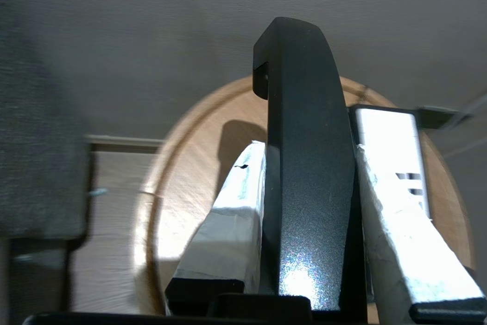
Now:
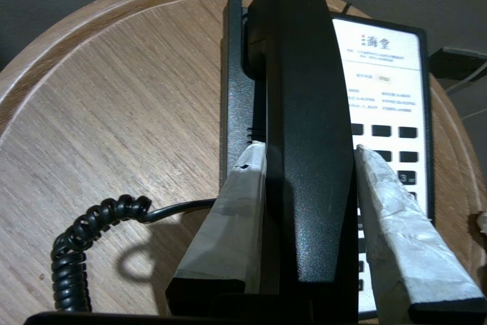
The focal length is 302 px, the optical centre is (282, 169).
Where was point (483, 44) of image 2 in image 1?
[452, 104]
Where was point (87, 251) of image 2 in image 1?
hidden
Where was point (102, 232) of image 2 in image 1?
hidden
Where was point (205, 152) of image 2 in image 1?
hidden
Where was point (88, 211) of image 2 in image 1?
hidden
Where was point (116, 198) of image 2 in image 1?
hidden
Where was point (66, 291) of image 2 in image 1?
hidden
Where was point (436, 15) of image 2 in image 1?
[416, 86]
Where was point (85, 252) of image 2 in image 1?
hidden
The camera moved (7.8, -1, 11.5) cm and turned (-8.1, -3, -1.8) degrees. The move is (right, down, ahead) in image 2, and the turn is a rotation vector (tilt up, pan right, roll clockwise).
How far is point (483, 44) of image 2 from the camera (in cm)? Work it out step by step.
In image 1: (452, 104)
Lens distortion: small
Corrected for the turn = (452, 104) rotated by (8.1, 3, 1.8) degrees = (484, 61)
Parallax in y = 61 - 44 = 17 px
Pixels from centre = 61 - 169 = -108 px
Depth = (focal length * move down - pixels from centre * move ahead) / parallax = (302 * (-1) - (-108) * 11.5) / 17 = (-302 - (-1242)) / 17 = 940 / 17 = 55.3 cm
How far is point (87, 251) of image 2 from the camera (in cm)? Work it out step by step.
In image 1: hidden, so can't triangulate
Depth ~ 19.3 cm
